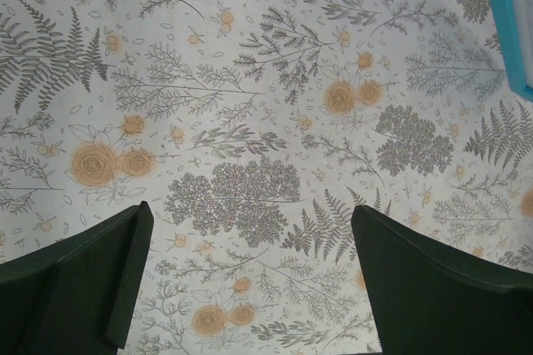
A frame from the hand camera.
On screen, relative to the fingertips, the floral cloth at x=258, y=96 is higher.
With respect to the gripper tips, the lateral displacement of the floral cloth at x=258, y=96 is 0.4 cm right.
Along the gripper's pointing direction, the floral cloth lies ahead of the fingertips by 22.3 cm.
